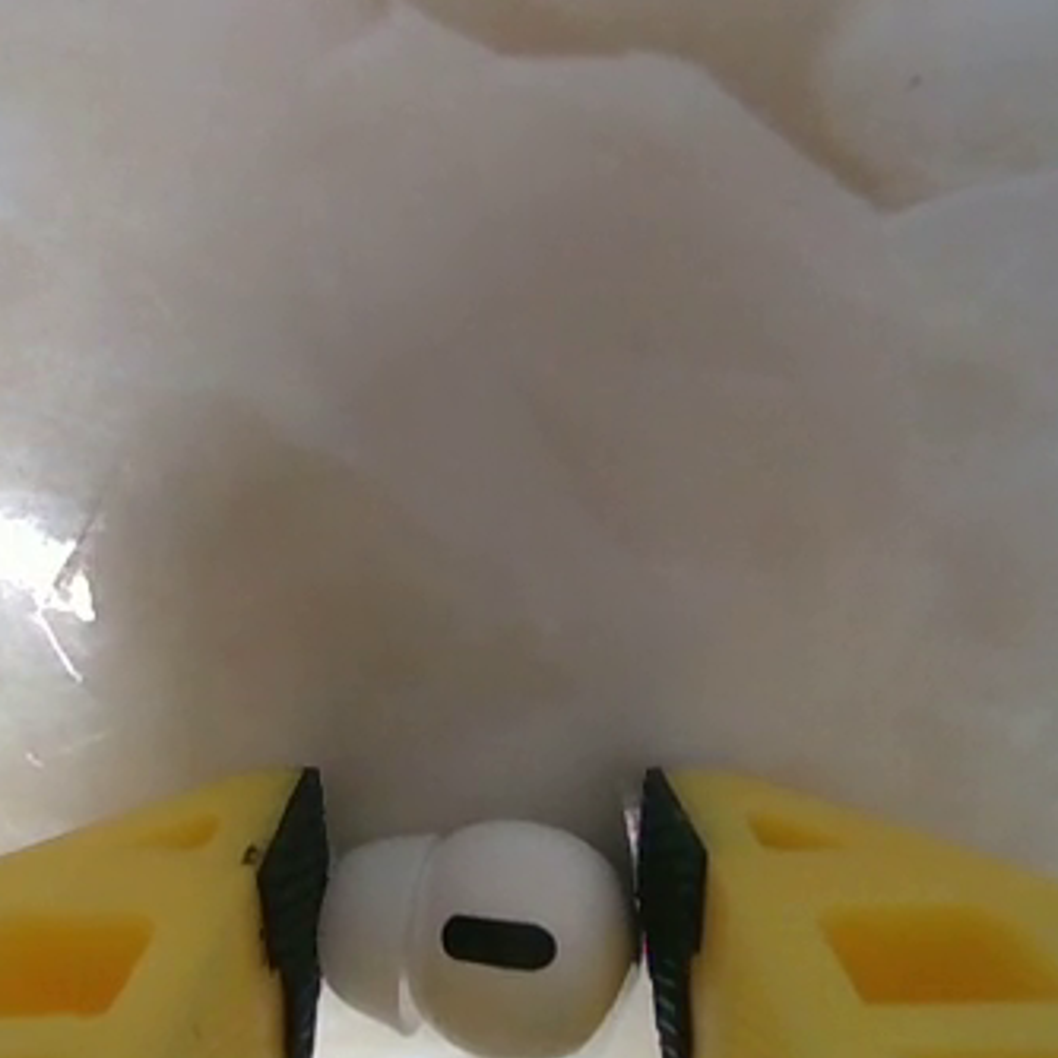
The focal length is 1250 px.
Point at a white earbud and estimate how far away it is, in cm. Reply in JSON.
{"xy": [489, 932], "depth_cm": 8.4}
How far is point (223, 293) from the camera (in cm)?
8.2
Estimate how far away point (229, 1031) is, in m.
0.070
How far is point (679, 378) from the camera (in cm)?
8.3
